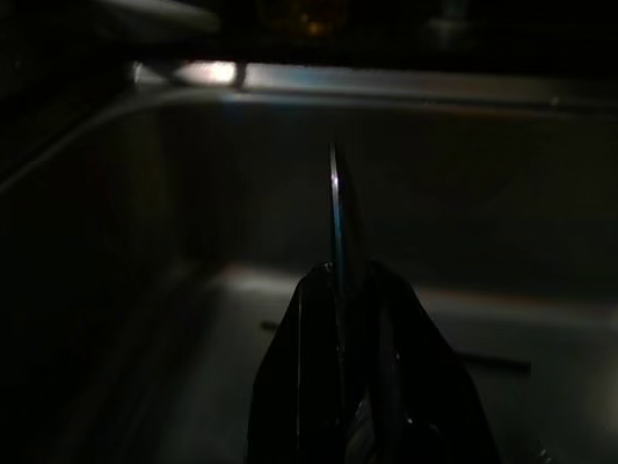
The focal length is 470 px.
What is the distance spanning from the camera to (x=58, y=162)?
29.1 cm

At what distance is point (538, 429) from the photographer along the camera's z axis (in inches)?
13.81

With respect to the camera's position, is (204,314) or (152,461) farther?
(204,314)

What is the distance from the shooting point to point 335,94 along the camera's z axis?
34.8 cm

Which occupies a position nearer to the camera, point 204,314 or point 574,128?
point 574,128

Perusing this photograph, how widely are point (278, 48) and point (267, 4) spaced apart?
60 millimetres

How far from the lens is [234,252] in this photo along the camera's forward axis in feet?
1.434

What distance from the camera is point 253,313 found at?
43.1 cm

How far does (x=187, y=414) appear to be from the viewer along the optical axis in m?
0.361

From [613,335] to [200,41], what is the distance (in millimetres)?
420

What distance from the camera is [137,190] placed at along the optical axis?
0.353 metres

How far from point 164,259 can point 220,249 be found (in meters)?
0.053

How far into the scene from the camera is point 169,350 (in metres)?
0.394

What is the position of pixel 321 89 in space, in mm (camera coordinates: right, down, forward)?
(10, -109, 351)

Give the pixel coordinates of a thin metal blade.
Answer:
(336, 217)

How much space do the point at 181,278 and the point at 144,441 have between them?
0.447ft

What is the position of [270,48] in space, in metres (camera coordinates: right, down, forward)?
(-0.030, -0.147, 0.364)
